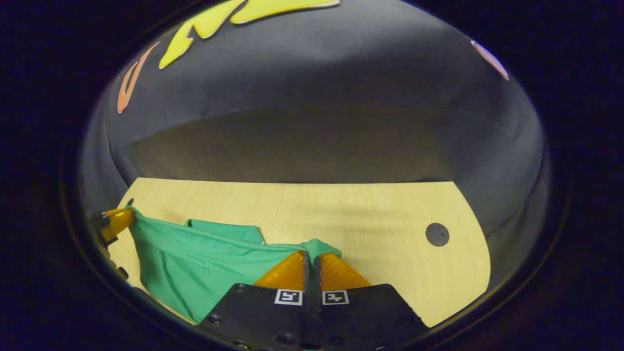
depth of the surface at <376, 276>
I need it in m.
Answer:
Roughly 0.158 meters from the viewpoint.
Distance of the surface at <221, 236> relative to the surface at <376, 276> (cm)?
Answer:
They're about 24.4 centimeters apart.
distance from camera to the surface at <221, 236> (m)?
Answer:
It's roughly 0.205 meters from the lens.
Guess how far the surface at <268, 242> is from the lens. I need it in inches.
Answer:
Maybe 8.5 inches.
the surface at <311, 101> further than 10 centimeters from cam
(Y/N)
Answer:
Y
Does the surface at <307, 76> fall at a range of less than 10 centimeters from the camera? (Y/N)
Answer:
N
